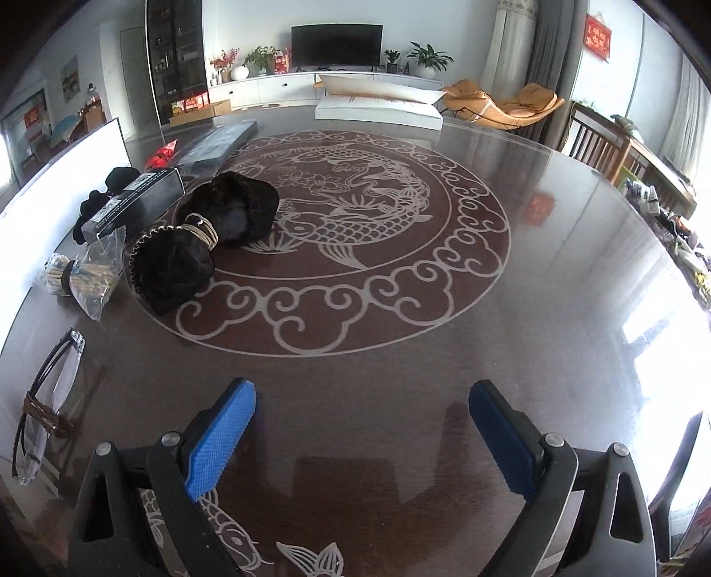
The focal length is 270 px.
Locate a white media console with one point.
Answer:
(310, 87)

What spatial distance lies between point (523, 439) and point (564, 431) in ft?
0.246

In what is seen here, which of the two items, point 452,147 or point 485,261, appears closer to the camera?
point 485,261

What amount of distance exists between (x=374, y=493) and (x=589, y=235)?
1.066 ft

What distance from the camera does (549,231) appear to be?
0.694 feet

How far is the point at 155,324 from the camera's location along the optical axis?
13.2 cm

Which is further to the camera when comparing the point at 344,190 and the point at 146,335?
the point at 344,190

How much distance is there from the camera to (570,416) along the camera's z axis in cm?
11.0

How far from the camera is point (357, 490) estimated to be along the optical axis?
0.305ft

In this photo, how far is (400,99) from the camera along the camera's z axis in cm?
39.6

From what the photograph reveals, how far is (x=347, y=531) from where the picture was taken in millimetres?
82

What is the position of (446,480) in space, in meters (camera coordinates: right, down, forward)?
(0.037, 0.075, 0.095)

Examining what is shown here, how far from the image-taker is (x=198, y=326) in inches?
5.28

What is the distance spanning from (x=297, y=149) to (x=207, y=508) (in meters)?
0.333

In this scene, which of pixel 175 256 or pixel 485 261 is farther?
pixel 485 261

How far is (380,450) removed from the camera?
104 millimetres

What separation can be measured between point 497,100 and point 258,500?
267.2 cm

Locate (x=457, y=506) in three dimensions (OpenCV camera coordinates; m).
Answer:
(0.041, 0.085, 0.088)
